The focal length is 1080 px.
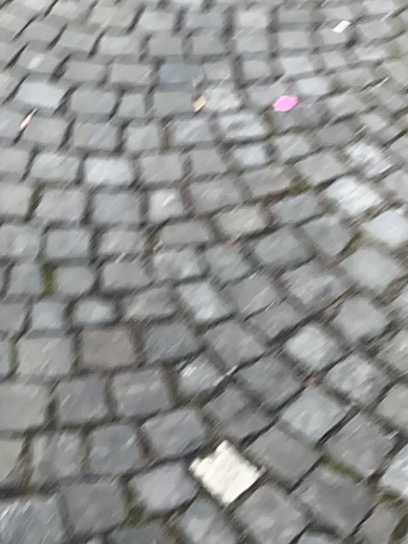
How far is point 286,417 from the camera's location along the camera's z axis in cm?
166

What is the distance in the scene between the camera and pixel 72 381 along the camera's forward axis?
5.56ft

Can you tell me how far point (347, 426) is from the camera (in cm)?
165

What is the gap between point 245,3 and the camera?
2345 mm

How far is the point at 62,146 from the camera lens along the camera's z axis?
2.04m

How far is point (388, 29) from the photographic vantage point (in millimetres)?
2296

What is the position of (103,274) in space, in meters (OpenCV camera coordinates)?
(-0.17, 0.00, 1.85)

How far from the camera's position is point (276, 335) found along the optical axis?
176 centimetres

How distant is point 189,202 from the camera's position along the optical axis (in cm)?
196

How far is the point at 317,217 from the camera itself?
1.94m

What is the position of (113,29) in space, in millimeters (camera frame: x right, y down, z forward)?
(-193, -517, 2274)
